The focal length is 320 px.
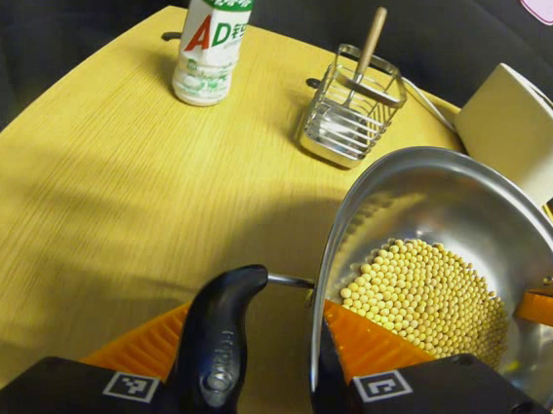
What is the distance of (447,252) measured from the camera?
0.233 m

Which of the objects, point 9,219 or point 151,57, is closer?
point 9,219

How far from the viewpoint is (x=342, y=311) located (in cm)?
12.9

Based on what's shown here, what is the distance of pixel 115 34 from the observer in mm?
504

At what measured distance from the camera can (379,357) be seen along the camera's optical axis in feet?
0.297

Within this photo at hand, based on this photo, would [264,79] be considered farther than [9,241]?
Yes

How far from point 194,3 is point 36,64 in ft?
1.865

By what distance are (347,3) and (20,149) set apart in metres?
0.611

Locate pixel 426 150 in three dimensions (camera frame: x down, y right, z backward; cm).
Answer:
(-3.8, 9.9, -18.5)

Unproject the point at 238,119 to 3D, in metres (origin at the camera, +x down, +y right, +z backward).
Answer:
(-0.105, -0.040, -0.316)

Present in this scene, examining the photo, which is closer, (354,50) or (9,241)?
(9,241)

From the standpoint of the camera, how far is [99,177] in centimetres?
21.5

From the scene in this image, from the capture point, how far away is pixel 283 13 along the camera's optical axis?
1.659 ft

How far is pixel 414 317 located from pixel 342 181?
0.561 feet

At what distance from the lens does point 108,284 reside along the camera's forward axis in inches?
6.89

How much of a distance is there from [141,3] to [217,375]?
679 millimetres

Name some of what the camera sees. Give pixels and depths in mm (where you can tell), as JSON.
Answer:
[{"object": "wire basket", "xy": [345, 115]}, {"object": "white drink bottle", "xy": [214, 32], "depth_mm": 233}, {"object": "wooden table", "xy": [72, 193], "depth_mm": 198}, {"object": "steel pot", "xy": [453, 212], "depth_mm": 229}]

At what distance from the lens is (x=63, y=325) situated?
14.6cm
